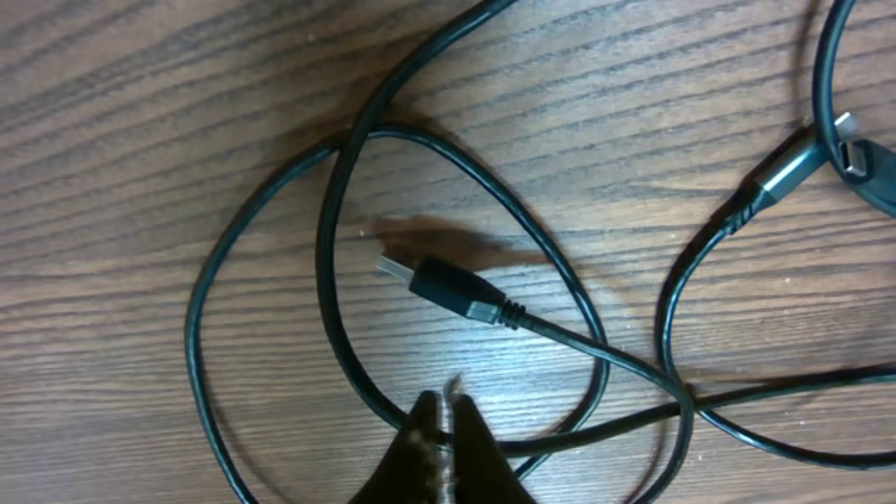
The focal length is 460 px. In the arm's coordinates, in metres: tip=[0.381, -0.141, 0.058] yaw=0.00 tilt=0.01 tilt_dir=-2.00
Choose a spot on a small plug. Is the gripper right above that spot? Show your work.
Small plug: pixel (450, 286)
Going straight down, the gripper lands at: (447, 296)
Gap right in the image ≈ 0.001 m
Gap up in the image ≈ 0.003 m
Image right, in the arm's axes = (cos(yaw), sin(yaw)) = (cos(0.00), sin(0.00)) = (1.000, 0.000)
Image up, in the arm's axes = (-sin(yaw), cos(yaw)) = (0.000, 1.000)
Move = gap right × image right + gap up × image up = 0.001 × (1.000, 0.000) + 0.003 × (0.000, 1.000) = (0.001, 0.003) m
Target = tip + move = (0.381, -0.141) + (0.001, 0.003) = (0.382, -0.138) m
Length of the move = √(0.001² + 0.003²) = 0.003 m
Lined up (within 0.02 m)? 0.003 < 0.02, so yes
